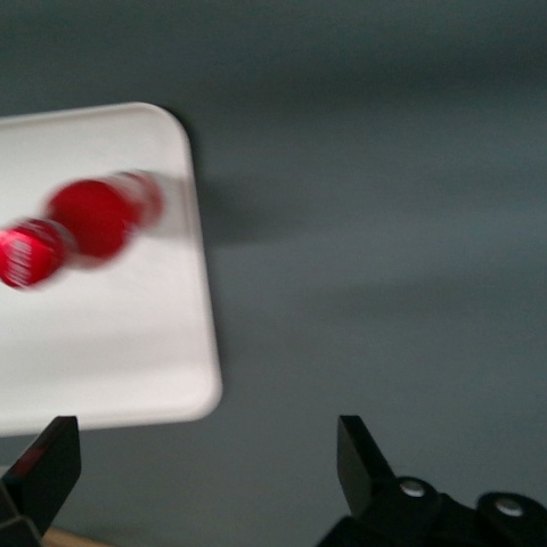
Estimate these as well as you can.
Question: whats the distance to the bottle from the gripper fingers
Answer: 4.7 inches

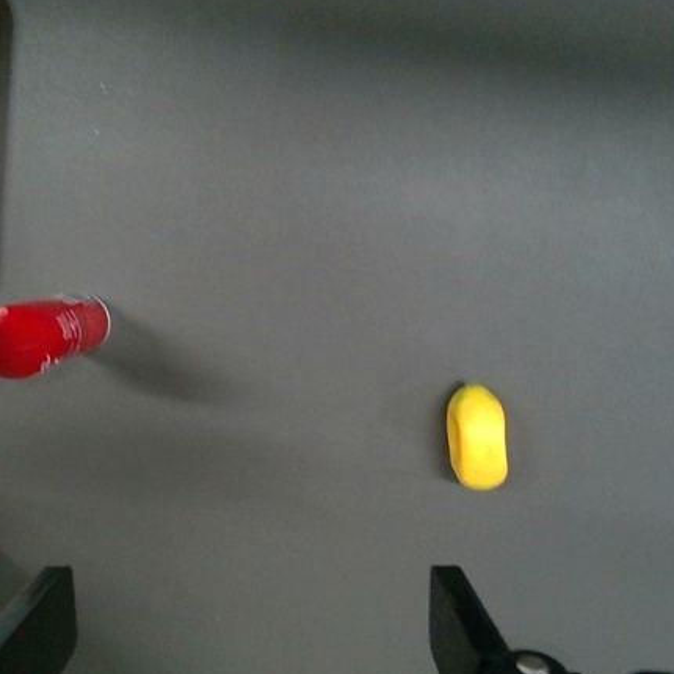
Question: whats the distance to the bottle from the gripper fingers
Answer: 11.6 inches

